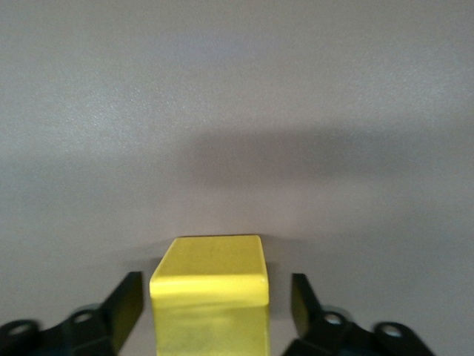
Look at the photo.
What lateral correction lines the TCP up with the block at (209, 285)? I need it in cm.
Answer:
0.2 centimeters left
